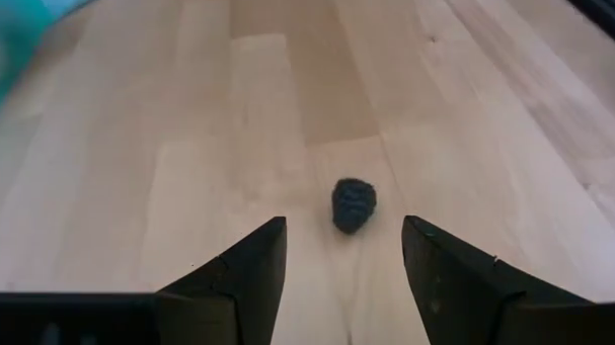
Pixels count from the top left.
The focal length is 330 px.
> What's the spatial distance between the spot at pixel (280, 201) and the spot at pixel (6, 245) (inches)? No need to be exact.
6 in
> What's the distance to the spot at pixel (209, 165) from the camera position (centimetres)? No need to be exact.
20 cm
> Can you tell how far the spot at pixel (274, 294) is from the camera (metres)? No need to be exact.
0.09 m
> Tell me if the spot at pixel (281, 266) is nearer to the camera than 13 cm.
yep
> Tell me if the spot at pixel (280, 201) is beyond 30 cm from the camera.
nope
